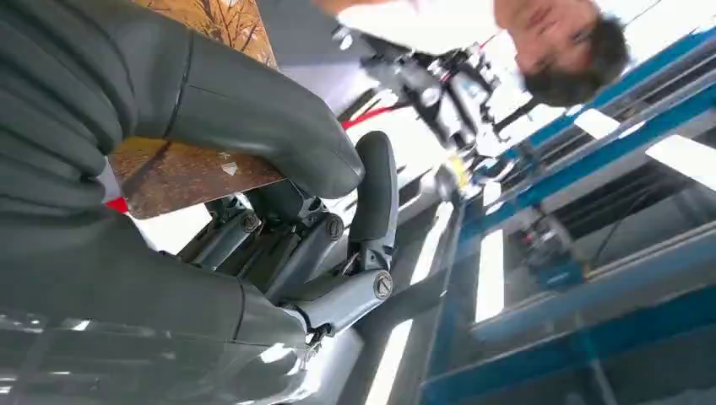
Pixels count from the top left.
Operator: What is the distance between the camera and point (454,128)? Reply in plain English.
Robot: The camera is separated from point (454,128) by 6.3 feet.
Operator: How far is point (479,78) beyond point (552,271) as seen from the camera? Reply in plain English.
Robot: How much farther point (479,78) is than point (552,271) from the camera: 6.4 feet.
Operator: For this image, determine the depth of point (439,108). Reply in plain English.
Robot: In this image, the depth of point (439,108) is roughly 6.3 feet.
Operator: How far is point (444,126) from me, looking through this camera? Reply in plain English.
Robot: The camera is separated from point (444,126) by 6.3 feet.
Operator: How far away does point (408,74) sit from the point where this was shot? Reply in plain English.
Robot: The range from the camera to point (408,74) is 6.2 feet.
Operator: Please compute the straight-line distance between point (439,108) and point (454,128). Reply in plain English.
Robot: The actual distance between point (439,108) and point (454,128) is close to 0.4 feet.
